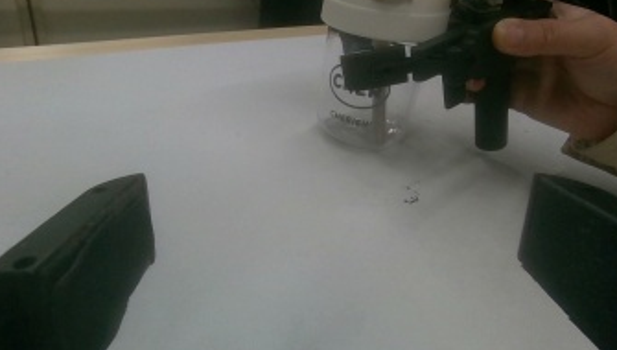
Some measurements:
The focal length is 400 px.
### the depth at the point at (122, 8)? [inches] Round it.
Approximately 55 in.

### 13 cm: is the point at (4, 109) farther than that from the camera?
Yes

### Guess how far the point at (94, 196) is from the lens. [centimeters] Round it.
About 8 cm.

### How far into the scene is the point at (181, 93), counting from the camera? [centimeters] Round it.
About 33 cm from the camera.

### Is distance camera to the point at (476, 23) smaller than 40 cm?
Yes

